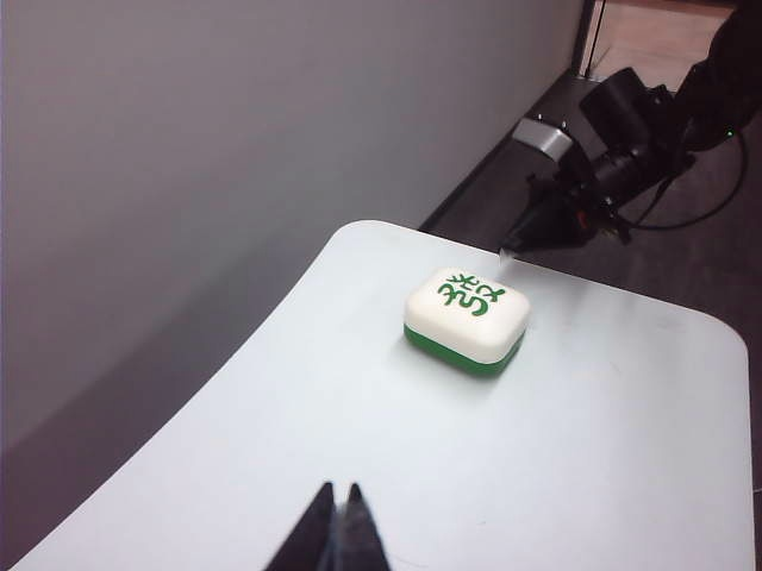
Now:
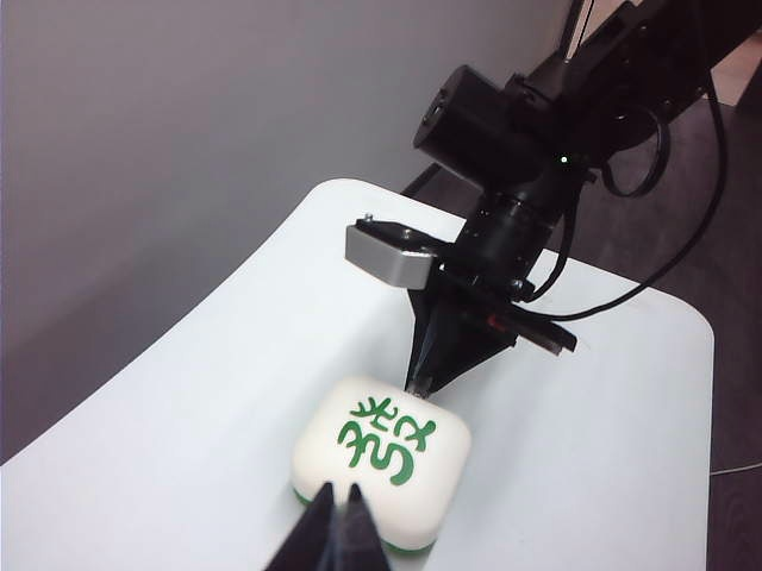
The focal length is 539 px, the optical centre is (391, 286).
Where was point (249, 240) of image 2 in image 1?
[277, 291]
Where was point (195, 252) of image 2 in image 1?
[227, 308]
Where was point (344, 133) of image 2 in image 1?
[361, 179]
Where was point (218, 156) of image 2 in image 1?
[241, 215]
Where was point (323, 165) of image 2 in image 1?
[343, 212]
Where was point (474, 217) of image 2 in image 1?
moved
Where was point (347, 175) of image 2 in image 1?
[367, 218]
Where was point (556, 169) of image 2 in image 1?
moved
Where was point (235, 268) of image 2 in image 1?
[266, 319]
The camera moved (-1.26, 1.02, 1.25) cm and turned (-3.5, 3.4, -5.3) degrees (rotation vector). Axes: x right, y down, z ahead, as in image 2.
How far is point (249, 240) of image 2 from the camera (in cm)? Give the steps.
Same point in image 1: (277, 291)
Lens distortion: small
Corrected for the turn = (277, 291) rotated by (3.5, -3.4, 5.3) degrees = (244, 246)
Shift in y = 246 − 240 = 6 px, too small to triangulate
Estimated depth ≈ 115.2 cm
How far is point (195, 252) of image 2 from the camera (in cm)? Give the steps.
Same point in image 1: (227, 308)
Lens distortion: small
Corrected for the turn = (227, 308) rotated by (3.5, -3.4, 5.3) degrees = (192, 258)
Shift in y = 258 − 252 = 6 px, too small to triangulate
Estimated depth ≈ 101.7 cm
